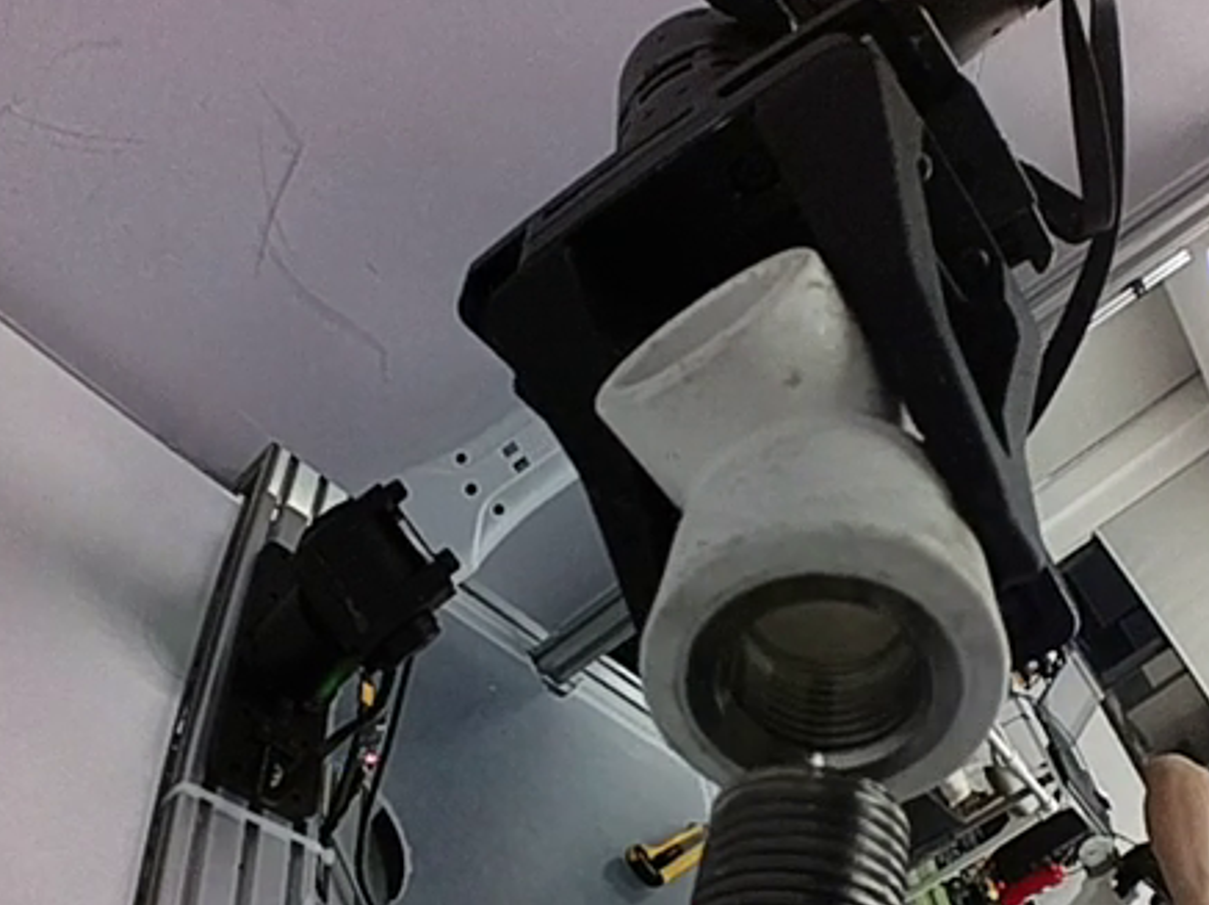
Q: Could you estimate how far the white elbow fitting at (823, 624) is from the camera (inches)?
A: approx. 3.8 inches
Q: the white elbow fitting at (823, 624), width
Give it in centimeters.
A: approx. 3.4 centimeters
